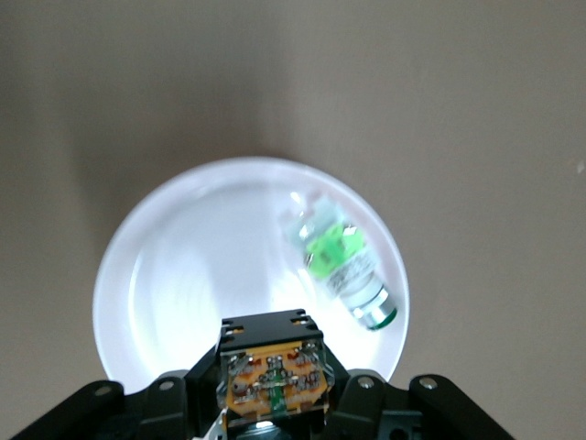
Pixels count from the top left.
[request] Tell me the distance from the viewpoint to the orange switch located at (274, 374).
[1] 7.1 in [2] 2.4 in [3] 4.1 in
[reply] [3]
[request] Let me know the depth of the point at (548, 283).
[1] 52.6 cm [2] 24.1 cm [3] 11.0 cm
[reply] [2]
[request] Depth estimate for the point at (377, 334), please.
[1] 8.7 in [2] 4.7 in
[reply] [1]
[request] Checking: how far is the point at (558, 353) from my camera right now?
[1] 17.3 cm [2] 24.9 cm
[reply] [2]
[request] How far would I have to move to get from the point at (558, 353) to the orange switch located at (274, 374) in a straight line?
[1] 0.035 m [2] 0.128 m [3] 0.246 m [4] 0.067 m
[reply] [3]
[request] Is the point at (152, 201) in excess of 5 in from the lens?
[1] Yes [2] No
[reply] [1]
